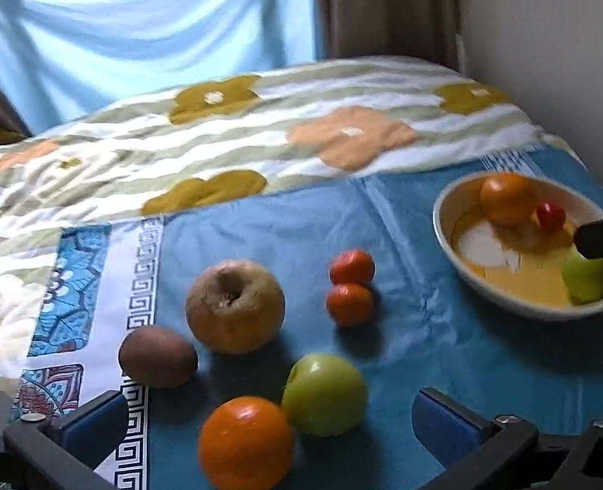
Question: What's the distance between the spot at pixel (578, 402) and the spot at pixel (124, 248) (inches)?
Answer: It comes to 18.0 in.

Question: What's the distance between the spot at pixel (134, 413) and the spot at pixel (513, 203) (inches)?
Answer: It comes to 15.2 in.

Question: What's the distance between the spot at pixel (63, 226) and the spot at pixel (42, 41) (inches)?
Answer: It comes to 38.7 in.

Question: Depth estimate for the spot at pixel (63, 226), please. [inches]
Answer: Close to 34.5 in.

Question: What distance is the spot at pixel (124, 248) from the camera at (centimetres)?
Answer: Estimated at 45.5 cm.

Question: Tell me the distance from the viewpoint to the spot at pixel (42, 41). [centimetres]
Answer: Close to 133.9 cm.

